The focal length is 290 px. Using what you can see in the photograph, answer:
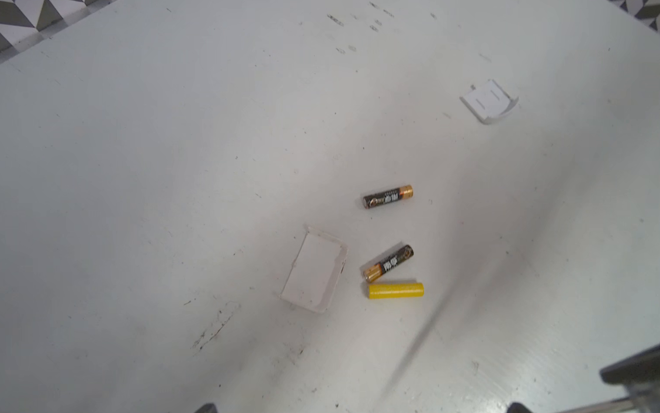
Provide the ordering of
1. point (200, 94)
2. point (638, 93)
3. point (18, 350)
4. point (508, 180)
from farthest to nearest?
point (638, 93), point (200, 94), point (508, 180), point (18, 350)

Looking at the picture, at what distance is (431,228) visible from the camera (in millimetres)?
245

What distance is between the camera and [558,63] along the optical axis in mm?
344

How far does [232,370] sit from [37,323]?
0.435 ft

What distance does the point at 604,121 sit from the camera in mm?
311

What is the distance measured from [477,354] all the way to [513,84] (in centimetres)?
27.4

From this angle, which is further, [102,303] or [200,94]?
[200,94]

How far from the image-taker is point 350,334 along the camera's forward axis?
20.4 cm

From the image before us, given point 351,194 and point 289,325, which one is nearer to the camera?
point 289,325

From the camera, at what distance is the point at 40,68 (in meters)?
0.305

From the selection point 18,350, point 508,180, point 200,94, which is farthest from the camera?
point 200,94

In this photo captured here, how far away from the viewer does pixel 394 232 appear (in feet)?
0.793

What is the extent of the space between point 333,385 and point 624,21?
550 mm

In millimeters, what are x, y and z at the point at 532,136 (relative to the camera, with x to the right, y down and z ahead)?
(207, -66, 295)

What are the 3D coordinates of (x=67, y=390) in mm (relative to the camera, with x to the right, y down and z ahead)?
(-165, 109, 185)

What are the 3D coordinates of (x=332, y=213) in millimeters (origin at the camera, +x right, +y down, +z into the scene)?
(4, 7, 247)

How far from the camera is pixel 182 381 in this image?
0.188 meters

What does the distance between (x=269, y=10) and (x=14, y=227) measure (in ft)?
0.965

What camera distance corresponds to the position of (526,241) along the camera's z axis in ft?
0.800

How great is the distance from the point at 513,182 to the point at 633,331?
15.1 centimetres

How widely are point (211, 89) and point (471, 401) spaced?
1.089 ft

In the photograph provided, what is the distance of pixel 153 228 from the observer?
0.236 m
